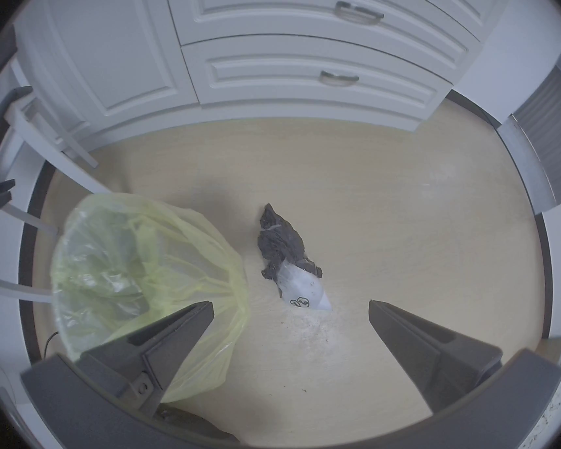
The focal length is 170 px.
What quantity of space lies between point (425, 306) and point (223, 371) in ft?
1.744

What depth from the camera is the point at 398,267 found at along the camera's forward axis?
1.228 ft

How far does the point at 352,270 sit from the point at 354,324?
0.128 metres

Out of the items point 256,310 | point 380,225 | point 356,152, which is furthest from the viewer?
point 356,152

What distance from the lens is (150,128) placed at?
46.8cm

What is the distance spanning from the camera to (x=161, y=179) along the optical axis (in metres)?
0.427

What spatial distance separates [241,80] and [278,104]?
13.6 centimetres

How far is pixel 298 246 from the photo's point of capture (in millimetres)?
297

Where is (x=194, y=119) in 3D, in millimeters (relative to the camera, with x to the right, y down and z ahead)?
(-291, -347, 473)

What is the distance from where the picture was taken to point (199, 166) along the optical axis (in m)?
0.441

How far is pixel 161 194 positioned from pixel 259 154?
11.77 inches

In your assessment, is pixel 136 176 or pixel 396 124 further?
pixel 396 124

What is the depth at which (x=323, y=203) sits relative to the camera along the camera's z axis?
41.9 centimetres

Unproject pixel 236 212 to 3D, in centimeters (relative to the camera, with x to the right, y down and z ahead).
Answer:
(-10.7, -2.9, 40.5)

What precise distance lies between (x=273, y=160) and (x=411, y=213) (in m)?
0.434

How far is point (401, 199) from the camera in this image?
0.433 metres

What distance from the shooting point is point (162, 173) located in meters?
0.433

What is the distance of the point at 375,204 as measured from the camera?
0.423 meters

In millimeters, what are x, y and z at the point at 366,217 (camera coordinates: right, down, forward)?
(226, -19, 411)

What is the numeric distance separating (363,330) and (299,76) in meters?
0.659

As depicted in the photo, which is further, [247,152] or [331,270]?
[247,152]

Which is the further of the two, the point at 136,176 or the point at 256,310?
the point at 136,176

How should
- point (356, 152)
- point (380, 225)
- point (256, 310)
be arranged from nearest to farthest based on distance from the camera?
point (256, 310) < point (380, 225) < point (356, 152)
